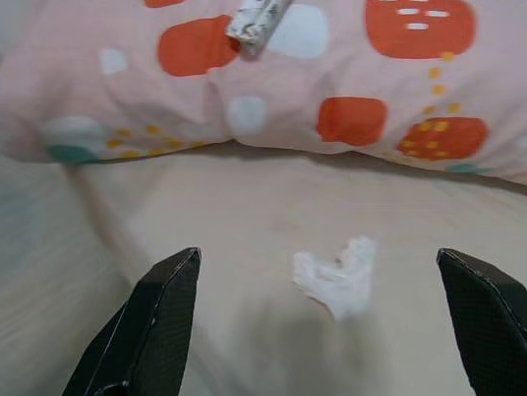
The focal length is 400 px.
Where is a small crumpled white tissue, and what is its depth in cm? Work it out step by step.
Location: (335, 274)
Edges: (302, 291), (373, 272)
Size in pixels = √((373 - 302)² + (291 - 272)²) = 73 px
Physical size ≈ 6.7 cm
Distance from the camera = focal length · physical size / size in pixels = 400 · 6.7 / 73 = 36.7 cm
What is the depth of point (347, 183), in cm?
41.4
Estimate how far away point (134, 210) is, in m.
0.400
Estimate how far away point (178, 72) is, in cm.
33.8
